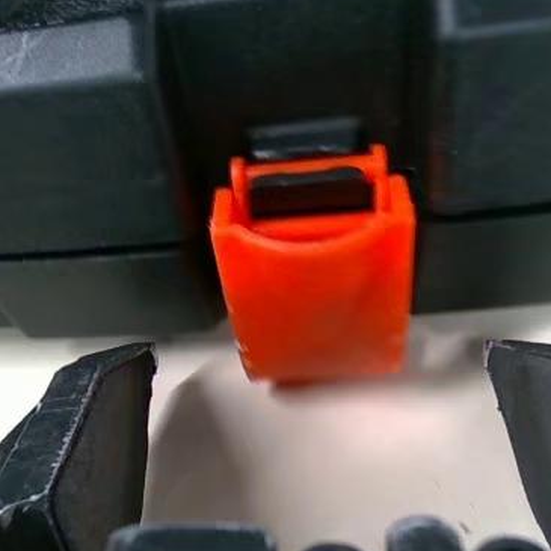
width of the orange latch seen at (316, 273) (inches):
1.1
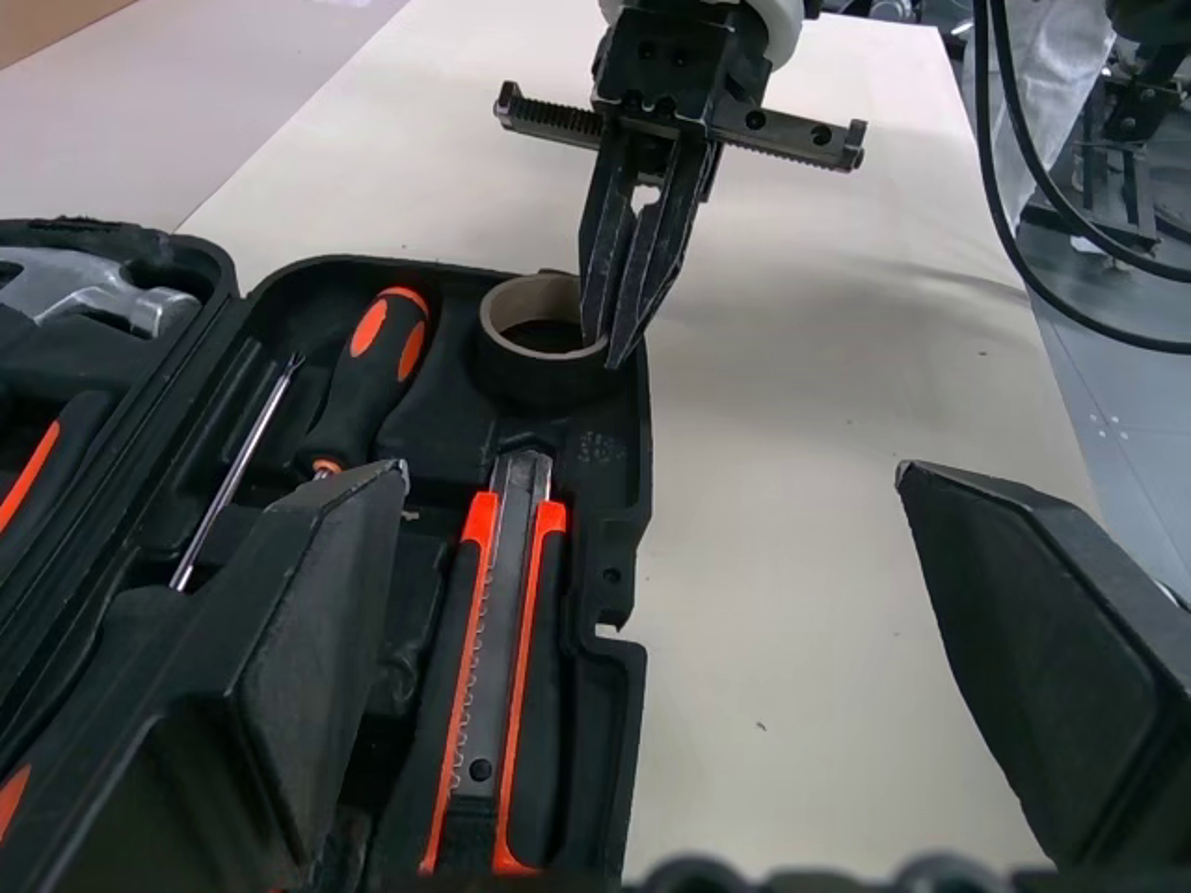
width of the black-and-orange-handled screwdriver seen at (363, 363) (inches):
0.9
